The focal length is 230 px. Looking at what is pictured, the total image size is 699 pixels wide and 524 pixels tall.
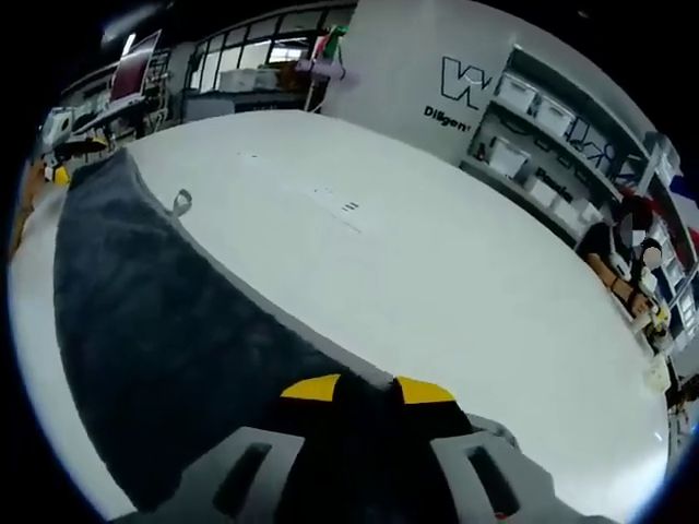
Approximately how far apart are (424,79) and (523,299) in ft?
8.188

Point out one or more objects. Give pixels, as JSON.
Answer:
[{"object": "dark towel", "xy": [154, 328]}]

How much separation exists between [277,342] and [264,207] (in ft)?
0.514

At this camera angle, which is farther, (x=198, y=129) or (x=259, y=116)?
(x=259, y=116)

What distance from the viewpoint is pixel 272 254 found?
17.8 cm

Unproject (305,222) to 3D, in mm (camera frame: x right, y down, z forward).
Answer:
(-57, -50, 221)

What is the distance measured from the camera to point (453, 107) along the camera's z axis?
173.5 cm

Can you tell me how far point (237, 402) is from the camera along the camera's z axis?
0.296ft

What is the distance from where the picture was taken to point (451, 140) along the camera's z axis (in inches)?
76.39

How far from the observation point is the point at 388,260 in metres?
0.213

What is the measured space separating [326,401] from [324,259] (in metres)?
0.127

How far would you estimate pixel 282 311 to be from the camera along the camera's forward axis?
13.9cm

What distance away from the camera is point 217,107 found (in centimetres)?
146.1

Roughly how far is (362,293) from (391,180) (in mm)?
266

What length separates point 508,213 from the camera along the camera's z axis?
49.5 centimetres

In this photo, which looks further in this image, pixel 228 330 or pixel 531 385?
pixel 531 385

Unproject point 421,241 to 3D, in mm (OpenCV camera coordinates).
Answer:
(66, -35, 254)

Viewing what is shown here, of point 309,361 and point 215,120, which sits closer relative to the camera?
point 309,361
